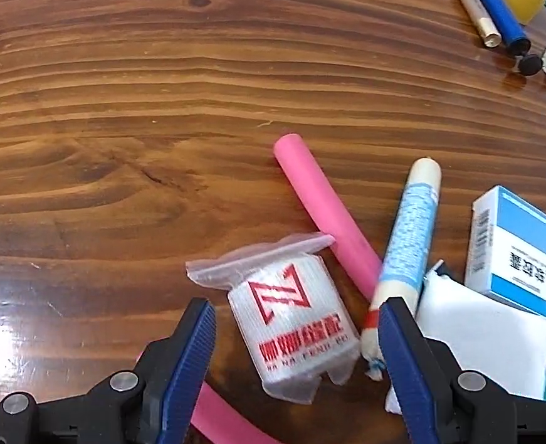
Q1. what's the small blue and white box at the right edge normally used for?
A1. holding a packaged product

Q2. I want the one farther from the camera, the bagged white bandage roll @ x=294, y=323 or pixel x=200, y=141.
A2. Pixel x=200, y=141.

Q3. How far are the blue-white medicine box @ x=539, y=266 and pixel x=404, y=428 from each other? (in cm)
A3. 11.1 centimeters.

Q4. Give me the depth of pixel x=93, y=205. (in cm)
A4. 16.0 centimeters.

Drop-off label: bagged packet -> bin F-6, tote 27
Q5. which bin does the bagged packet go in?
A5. The bagged packet goes in bin F-6.

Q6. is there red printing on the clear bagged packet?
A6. yes, red printing

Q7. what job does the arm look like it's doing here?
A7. It seems to be reaching in to pick up small items from the tabletop.

